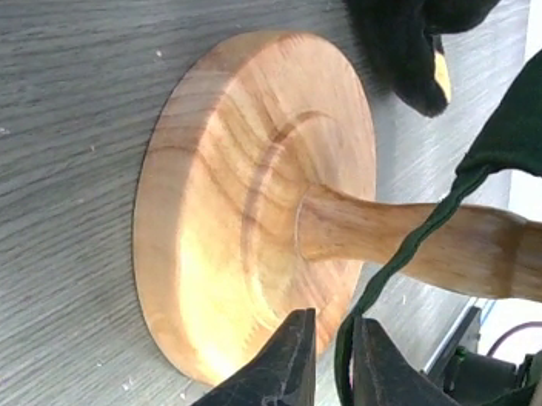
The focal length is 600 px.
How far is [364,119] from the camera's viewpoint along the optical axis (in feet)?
0.960

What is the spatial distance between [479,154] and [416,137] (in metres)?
0.243

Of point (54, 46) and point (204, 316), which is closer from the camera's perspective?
point (54, 46)

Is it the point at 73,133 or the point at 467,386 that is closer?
the point at 73,133

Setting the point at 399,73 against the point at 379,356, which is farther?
the point at 399,73

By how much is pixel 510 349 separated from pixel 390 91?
47.4cm

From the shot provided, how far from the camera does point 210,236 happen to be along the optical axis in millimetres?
207

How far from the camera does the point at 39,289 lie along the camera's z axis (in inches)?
7.07

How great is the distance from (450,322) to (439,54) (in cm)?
30.4

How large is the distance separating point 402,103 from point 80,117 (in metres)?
0.251

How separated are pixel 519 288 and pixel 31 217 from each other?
0.516 feet

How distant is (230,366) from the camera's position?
0.749 feet

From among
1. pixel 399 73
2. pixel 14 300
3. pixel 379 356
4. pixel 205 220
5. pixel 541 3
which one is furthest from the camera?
pixel 541 3

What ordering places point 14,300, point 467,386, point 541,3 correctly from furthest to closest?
point 541,3 > point 467,386 > point 14,300

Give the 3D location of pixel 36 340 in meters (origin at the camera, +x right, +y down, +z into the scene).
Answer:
(-0.068, 0.040, 0.181)

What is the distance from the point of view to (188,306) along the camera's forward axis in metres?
0.205

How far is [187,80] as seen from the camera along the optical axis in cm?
21.6

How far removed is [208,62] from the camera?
0.719ft

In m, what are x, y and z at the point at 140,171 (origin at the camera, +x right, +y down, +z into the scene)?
(-0.042, -0.010, 0.207)

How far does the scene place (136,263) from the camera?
0.682ft

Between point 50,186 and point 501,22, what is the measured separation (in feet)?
1.655

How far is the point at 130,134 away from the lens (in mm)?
201

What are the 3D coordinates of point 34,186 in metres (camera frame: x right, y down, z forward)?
(-0.065, -0.004, 0.175)
